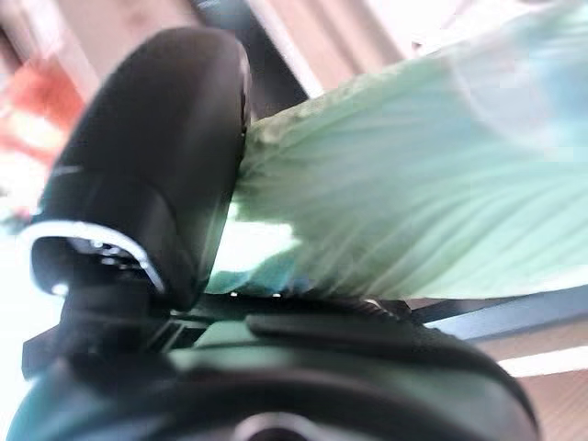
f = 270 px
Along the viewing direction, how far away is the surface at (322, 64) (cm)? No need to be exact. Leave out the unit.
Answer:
25
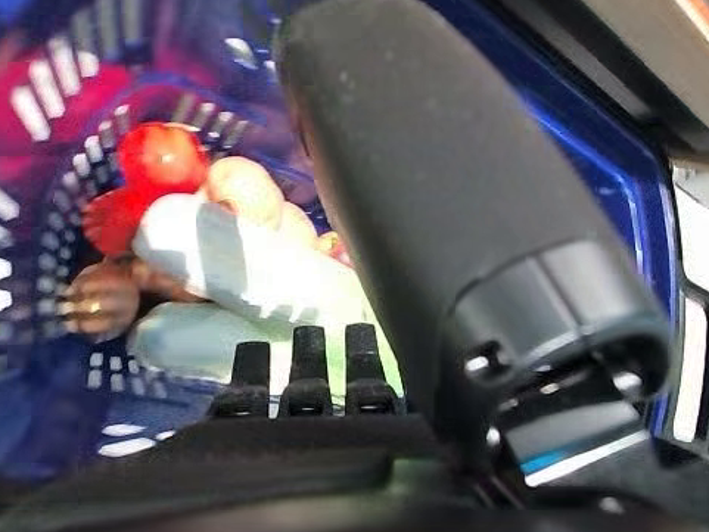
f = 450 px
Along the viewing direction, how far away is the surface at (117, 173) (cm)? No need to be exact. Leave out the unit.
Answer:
34
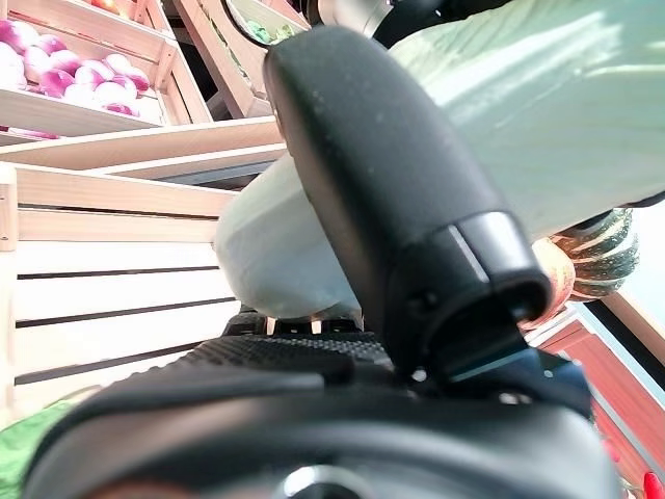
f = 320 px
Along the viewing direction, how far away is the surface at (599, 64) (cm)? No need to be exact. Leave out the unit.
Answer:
8
